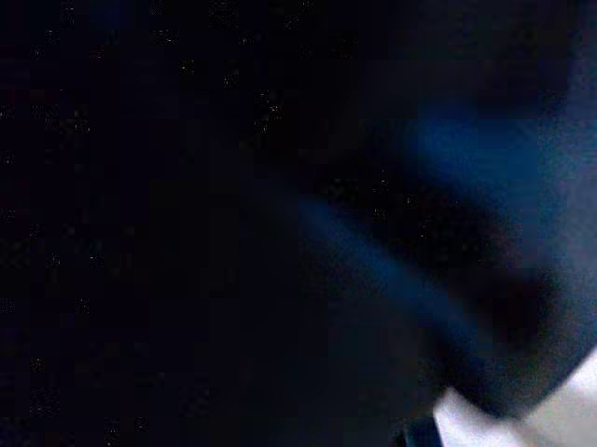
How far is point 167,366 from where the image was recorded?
68 millimetres

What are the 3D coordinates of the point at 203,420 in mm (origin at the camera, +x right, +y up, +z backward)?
(-17, -35, -67)

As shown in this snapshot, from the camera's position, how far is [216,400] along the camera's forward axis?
6.8 centimetres

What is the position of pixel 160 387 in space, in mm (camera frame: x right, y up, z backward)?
(-25, -29, -66)

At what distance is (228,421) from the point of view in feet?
0.222

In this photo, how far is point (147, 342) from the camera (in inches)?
2.77

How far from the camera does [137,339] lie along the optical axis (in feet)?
0.231

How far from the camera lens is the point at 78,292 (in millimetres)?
69

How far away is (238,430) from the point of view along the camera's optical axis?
0.068 m

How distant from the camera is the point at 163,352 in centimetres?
7.0

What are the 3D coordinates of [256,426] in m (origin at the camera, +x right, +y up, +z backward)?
(-0.008, -0.037, -0.069)

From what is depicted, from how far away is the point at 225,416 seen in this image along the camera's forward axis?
68 millimetres
